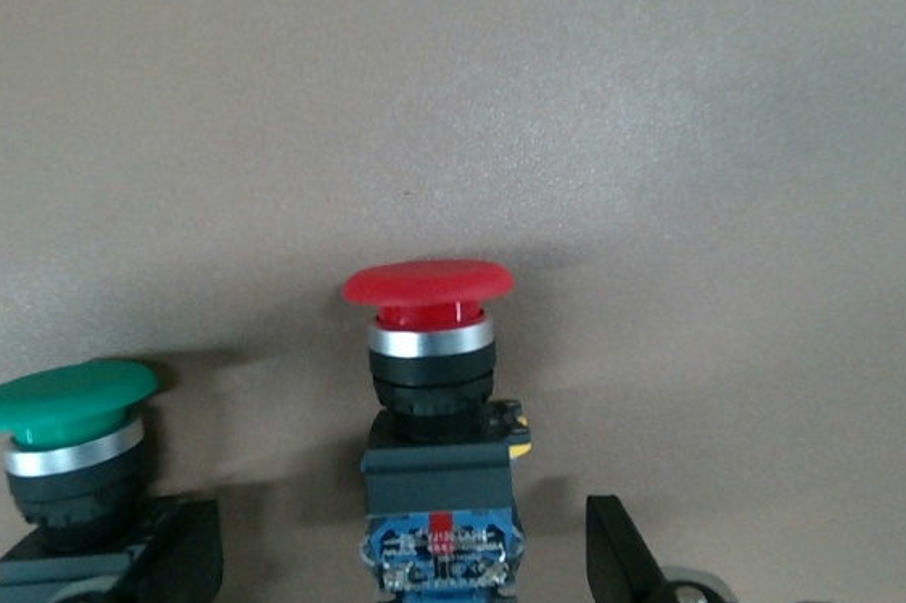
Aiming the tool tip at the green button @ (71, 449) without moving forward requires 7.5 cm to the left and 2.4 cm up.
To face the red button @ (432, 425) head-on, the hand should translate 0.8 cm to the right and 2.8 cm up.
